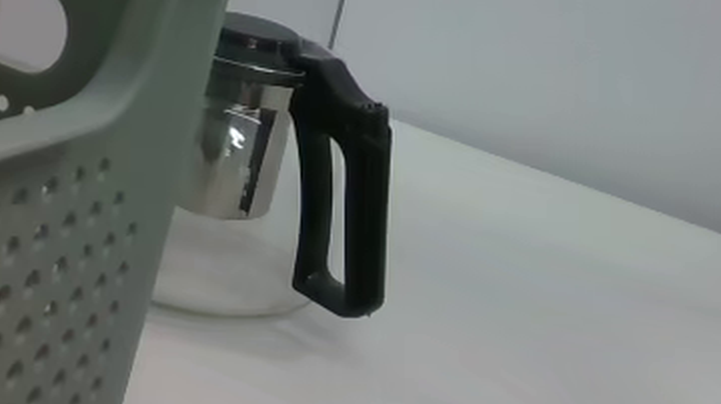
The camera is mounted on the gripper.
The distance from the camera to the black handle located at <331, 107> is 49.8cm.
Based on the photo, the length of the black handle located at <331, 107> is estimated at 10.7cm.
